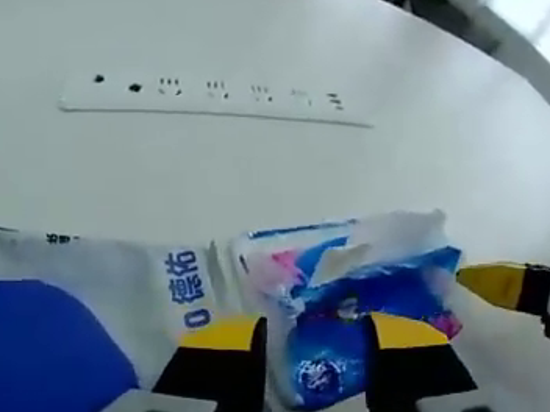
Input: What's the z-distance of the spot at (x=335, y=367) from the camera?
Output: 15.9 centimetres.
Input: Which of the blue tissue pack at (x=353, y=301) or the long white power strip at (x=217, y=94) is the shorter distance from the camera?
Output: The blue tissue pack.
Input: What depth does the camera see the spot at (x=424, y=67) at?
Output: 52.8 centimetres.
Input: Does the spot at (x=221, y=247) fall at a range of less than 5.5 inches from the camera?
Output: No.
